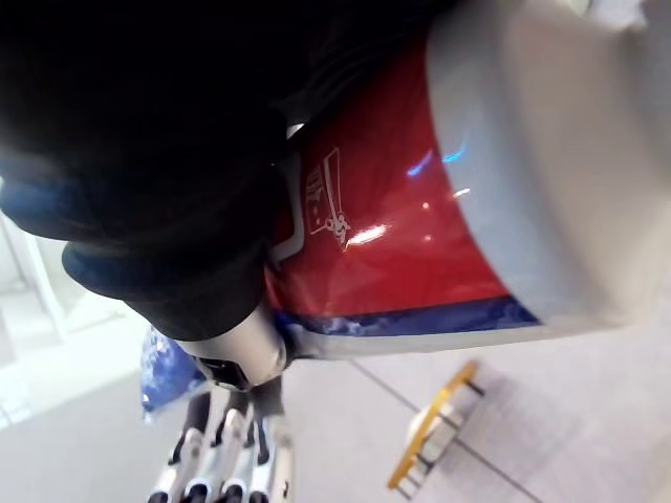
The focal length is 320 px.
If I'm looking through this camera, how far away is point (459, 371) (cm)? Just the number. 61.0
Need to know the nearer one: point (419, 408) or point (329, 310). point (329, 310)
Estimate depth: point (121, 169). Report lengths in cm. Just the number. 4.5
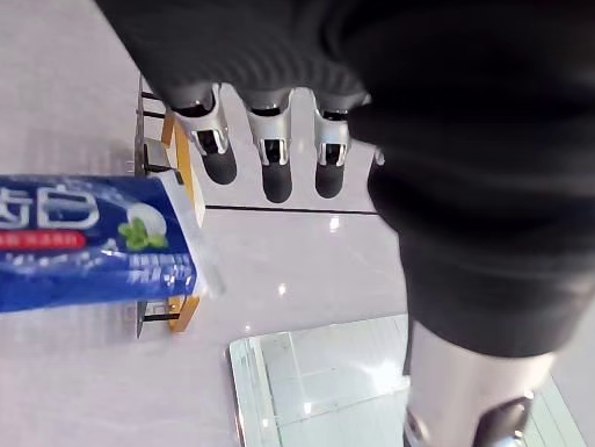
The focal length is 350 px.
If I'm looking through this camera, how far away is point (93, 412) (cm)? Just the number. 33.0
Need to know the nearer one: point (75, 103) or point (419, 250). point (419, 250)
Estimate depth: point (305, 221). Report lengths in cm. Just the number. 55.7
